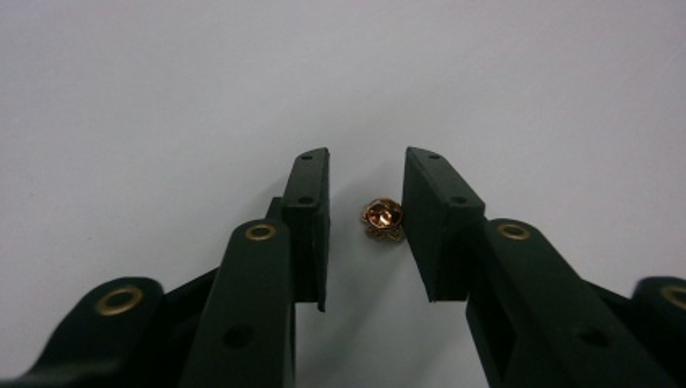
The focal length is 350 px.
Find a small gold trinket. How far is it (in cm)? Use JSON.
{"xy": [382, 214], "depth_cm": 10.8}
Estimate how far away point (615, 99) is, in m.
0.133
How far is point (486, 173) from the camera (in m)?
0.119
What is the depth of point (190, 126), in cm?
12.6
